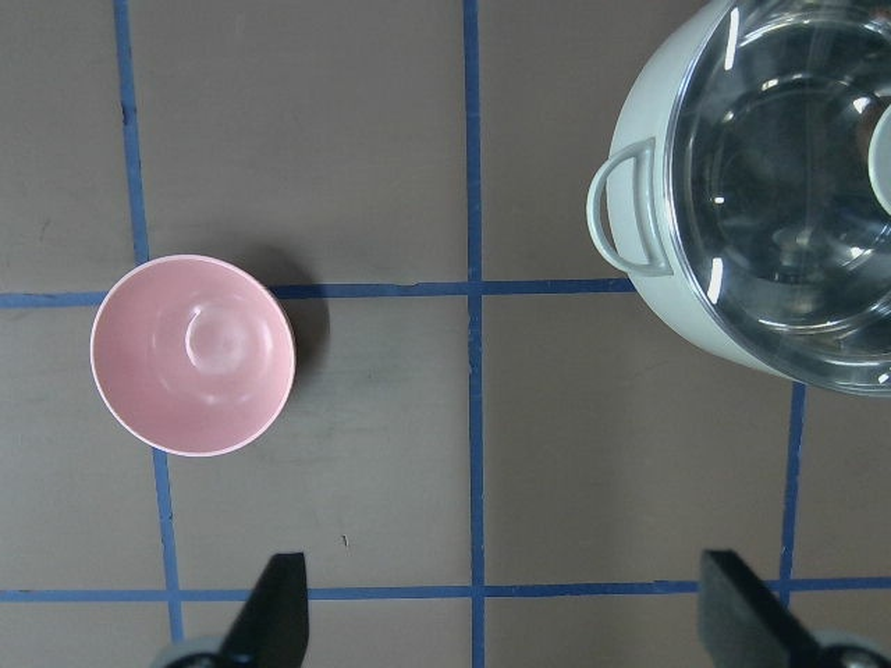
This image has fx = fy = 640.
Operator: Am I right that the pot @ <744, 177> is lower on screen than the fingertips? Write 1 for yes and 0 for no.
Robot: 0.
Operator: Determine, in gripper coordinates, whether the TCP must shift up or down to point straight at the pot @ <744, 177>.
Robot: To aim directly at the pot @ <744, 177>, the end effector must shift, in its own frame, up.
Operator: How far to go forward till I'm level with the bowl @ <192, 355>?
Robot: In the pointing direction, the distance still to close between the jaws and the bowl @ <192, 355> is 12.3 in.
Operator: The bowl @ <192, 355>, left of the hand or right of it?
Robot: With respect to the fingers, the bowl @ <192, 355> is located on the left.
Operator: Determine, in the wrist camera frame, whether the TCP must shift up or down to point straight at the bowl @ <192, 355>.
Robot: Aiming the end effector at the bowl @ <192, 355> requires, in the camera image, a move up.
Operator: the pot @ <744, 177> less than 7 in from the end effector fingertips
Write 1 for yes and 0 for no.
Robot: 0
